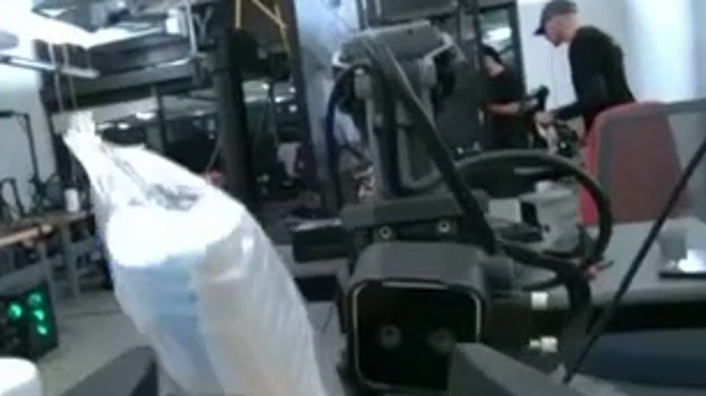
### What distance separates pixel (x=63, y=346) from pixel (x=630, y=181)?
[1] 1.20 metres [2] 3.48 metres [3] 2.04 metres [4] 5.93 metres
[2] 3.48 metres

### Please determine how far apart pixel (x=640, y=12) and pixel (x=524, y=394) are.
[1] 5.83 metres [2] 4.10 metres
[1] 5.83 metres

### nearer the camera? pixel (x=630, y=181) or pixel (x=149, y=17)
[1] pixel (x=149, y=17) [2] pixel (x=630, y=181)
[2] pixel (x=630, y=181)

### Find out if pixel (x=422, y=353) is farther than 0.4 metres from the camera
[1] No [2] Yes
[1] No

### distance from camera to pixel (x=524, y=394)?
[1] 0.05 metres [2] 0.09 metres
[2] 0.09 metres

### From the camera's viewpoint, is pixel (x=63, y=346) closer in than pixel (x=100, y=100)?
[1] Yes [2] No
[1] Yes

